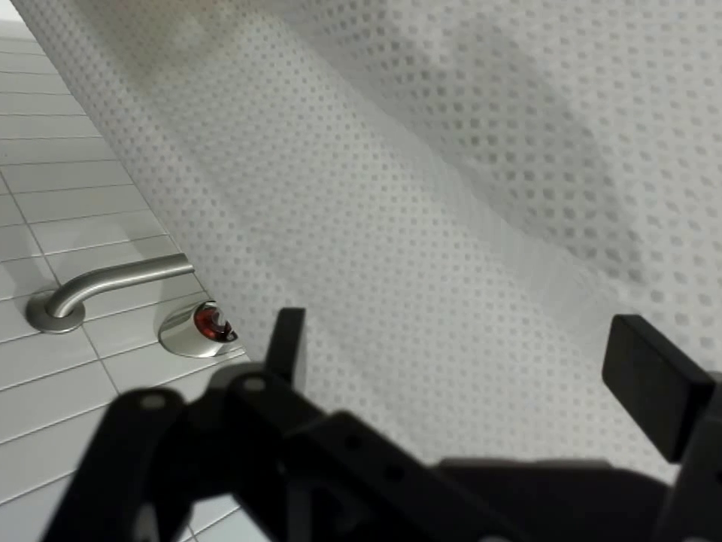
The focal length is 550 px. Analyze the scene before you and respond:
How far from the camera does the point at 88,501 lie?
81 millimetres

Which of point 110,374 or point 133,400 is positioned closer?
point 133,400

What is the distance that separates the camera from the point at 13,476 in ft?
2.272

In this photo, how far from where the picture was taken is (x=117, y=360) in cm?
86.6

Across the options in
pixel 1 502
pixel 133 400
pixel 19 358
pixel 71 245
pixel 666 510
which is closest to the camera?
pixel 666 510

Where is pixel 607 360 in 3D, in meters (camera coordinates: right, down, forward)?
(0.072, 0.026, 0.161)

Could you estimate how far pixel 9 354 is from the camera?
79.3 centimetres

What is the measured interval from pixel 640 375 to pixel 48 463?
2.586 feet

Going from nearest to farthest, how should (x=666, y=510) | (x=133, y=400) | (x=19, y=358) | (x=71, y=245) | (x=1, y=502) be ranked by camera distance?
(x=666, y=510)
(x=133, y=400)
(x=1, y=502)
(x=19, y=358)
(x=71, y=245)

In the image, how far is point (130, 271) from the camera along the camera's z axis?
934 mm

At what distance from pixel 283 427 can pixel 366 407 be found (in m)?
0.172

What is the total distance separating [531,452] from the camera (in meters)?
0.257

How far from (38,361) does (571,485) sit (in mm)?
883

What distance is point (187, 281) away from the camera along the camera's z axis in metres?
1.041

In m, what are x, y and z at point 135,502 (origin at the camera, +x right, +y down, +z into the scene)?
(-0.033, 0.034, 0.081)

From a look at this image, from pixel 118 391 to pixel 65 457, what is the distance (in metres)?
0.122

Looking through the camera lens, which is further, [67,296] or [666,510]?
[67,296]

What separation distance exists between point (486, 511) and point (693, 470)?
37 millimetres

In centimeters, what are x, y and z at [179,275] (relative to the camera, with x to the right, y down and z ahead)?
(-34.3, 0.8, 103.9)

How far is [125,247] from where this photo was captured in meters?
1.018

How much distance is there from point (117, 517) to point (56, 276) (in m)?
0.959

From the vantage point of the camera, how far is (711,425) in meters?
0.098

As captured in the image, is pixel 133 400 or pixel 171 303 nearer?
pixel 133 400
